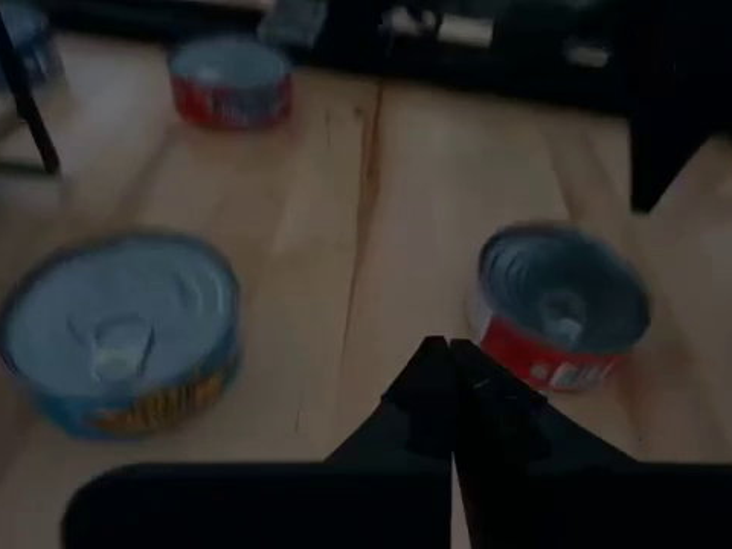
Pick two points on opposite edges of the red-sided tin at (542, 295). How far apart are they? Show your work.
Physical size ~ 7.8 cm
Endpoints: (482, 249), (621, 357)
Size in the image = sqrt((621 - 482)**2 + (357 - 249)**2) = 176 px
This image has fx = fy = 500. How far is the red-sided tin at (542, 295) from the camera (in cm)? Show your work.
Depth = focal length * physical size / size in the image = 500 * 7.8 / 176 = 22.2 cm
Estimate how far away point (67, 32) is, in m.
0.407
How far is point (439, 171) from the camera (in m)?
0.351
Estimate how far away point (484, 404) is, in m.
0.074
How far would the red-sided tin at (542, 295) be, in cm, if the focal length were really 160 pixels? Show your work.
Depth = focal length * physical size / size in the image = 160 * 7.8 / 176 = 7.1 cm
